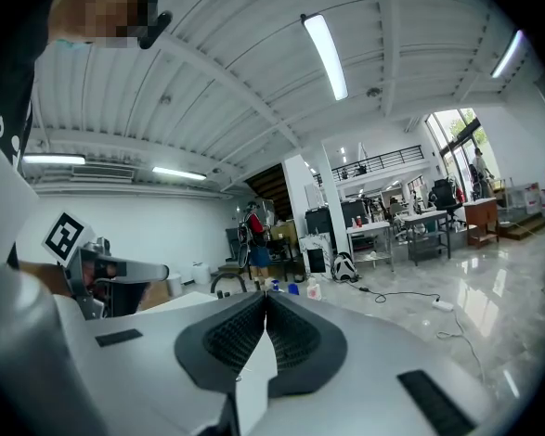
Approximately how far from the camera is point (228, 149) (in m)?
2.683

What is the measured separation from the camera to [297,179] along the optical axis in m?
3.692

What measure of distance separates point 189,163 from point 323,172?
2.775m

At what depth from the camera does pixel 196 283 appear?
131.81 inches

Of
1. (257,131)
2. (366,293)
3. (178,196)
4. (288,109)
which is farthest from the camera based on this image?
(178,196)

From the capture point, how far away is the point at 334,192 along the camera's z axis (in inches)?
101.52

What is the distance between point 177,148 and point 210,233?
270.6 cm

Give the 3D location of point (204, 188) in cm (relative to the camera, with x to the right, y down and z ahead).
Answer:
(-210.2, -91.1, 403.8)

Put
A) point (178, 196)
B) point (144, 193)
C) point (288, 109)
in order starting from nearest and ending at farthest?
point (288, 109) < point (144, 193) < point (178, 196)

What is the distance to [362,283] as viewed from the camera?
1.806 metres

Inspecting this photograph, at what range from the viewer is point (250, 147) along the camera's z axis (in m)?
2.788

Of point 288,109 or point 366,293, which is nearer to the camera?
point 366,293

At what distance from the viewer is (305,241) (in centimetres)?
241.7

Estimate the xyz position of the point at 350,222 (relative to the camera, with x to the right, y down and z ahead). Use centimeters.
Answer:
(157.5, 8.5, 263.4)

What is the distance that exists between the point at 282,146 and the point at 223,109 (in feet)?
5.226

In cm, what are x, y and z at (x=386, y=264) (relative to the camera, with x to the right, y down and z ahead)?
(210.1, 85.9, 210.9)

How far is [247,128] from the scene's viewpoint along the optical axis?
7.236 feet

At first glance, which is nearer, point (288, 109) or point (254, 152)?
point (288, 109)

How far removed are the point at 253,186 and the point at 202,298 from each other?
354.4 cm

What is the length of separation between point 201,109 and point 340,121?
2534 mm

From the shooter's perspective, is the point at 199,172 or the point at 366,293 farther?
the point at 199,172

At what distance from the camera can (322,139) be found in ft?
8.484

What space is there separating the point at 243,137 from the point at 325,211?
2239 mm
